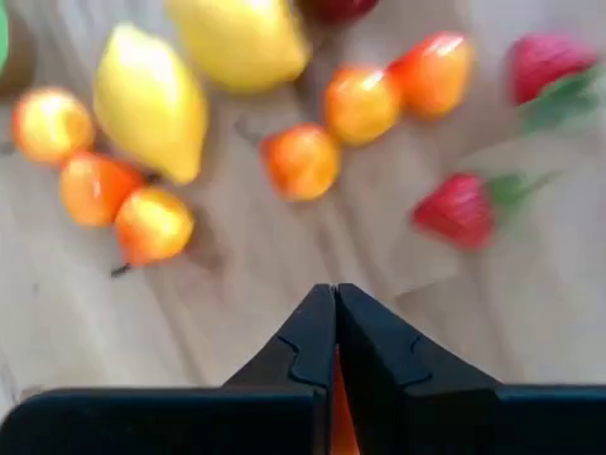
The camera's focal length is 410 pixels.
> Where would you grab the strawberry near (x=471, y=204), its left or right side, to pull it in toward the middle of the image?
Left
> Split the photo with one vertical cut so the small orange fruit near (x=299, y=151) and the strawberry near (x=471, y=204) land in different parts: is the strawberry near (x=471, y=204) in the left or right part?
Right
